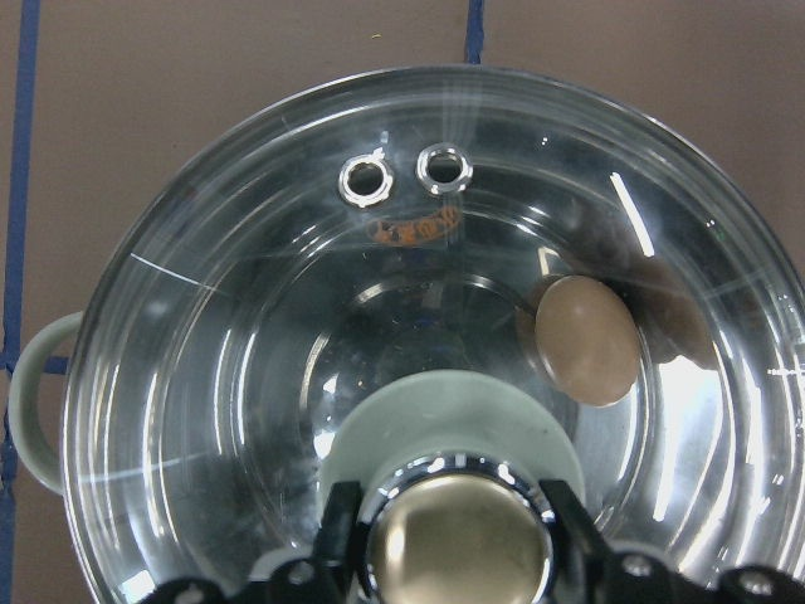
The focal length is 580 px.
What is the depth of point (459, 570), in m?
0.13
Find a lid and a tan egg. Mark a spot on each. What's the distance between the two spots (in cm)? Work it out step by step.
Lid: pixel (375, 233), depth ≈ 25.0 cm
Tan egg: pixel (588, 345), depth ≈ 24.3 cm
Offset across the image ≈ 10.1 cm
Depth offset = 25.0 − 24.3 = 0.7 cm
Distance = √(offset across the image² + depth offset²) = √(10.1² + 0.7²) = 10.1 cm
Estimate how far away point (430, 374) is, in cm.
16.1
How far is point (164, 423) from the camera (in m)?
0.20
